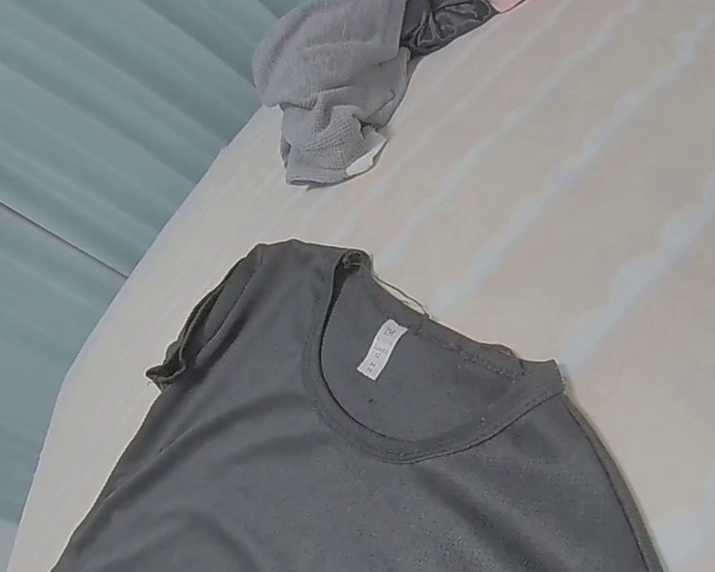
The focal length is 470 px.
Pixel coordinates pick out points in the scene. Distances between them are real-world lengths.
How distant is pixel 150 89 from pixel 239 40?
0.302 meters

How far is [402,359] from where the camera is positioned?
22.7 centimetres

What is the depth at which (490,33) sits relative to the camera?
430 mm

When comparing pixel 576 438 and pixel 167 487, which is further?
pixel 167 487

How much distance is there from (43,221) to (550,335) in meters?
1.706

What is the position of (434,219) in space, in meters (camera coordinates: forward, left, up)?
(0.293, -0.046, 0.041)

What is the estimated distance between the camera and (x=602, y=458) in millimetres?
133

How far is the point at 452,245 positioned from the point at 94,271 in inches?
63.93

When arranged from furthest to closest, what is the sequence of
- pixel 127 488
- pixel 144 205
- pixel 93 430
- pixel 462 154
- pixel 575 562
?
pixel 144 205 → pixel 93 430 → pixel 127 488 → pixel 462 154 → pixel 575 562

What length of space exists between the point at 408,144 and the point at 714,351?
298mm

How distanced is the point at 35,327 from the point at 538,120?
1849 mm

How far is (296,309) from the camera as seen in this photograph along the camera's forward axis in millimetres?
336

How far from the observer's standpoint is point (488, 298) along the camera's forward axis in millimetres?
220

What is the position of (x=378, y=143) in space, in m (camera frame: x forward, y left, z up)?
(0.428, -0.019, 0.126)

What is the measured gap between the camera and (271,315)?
0.357m

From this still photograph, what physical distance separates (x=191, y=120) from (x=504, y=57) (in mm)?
1319

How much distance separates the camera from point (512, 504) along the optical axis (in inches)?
5.57

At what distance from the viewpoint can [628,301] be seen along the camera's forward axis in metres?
0.166

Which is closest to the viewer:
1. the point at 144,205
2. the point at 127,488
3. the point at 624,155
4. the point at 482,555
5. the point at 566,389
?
the point at 482,555

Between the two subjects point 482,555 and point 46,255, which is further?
point 46,255

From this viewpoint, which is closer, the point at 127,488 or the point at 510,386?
the point at 510,386

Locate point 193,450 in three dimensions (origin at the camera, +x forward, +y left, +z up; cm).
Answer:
(33.3, 12.8, -12.1)

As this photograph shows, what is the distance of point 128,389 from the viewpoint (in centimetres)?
59.2
